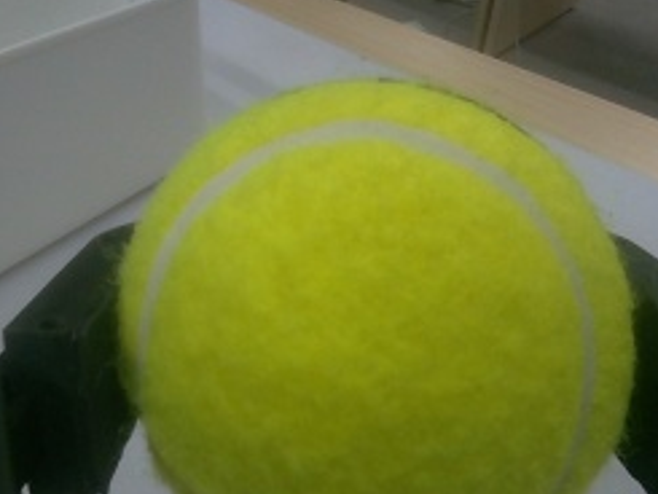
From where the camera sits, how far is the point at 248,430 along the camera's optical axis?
65mm

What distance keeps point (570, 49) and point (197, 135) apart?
1.800 metres

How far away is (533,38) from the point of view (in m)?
1.839

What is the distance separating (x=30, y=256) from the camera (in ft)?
0.823

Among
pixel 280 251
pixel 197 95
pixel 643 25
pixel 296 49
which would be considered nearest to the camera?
pixel 280 251

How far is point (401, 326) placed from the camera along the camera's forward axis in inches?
2.42

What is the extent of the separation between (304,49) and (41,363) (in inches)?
14.31

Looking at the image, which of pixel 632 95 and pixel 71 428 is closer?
pixel 71 428

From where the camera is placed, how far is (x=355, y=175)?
0.062 metres

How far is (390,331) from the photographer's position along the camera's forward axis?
2.42 inches

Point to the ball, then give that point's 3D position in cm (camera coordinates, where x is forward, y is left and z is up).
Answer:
(377, 310), at (6.1, -0.5, -0.6)

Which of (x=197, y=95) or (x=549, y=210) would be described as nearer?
(x=549, y=210)

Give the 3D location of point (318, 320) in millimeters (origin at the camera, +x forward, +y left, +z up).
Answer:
(61, 1, -8)

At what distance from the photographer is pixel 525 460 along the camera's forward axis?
6.7 centimetres

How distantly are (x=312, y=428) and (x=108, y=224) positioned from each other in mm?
231

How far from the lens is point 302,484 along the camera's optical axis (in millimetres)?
66

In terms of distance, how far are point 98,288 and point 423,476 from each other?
0.045 metres

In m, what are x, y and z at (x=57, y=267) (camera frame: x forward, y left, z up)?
(0.250, 0.119, -0.009)
